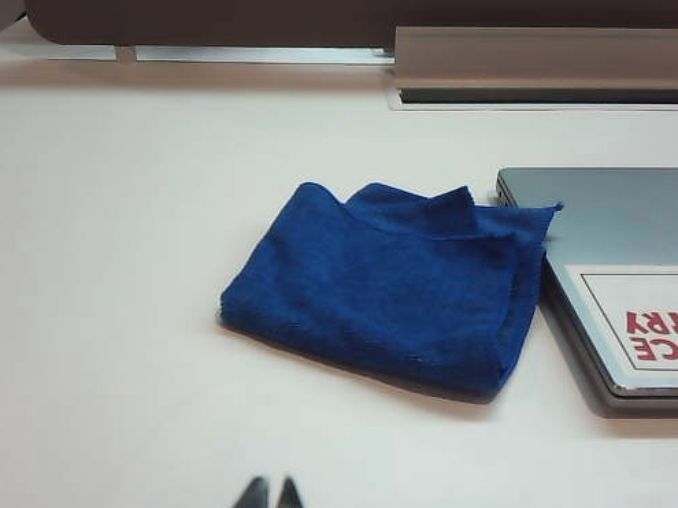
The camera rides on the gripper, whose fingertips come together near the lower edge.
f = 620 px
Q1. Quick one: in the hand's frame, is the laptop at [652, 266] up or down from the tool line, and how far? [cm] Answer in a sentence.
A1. The up/down move of the end effector in its own frame that lines it up with the laptop at [652, 266] is 10.2 centimetres down.

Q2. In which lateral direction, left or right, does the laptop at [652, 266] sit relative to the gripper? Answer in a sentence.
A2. With respect to the fingers, the laptop at [652, 266] is located on the right.

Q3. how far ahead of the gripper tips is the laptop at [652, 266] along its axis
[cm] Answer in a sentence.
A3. Measured along the approach axis, the fingertips are short of the laptop at [652, 266] by 24.9 centimetres.

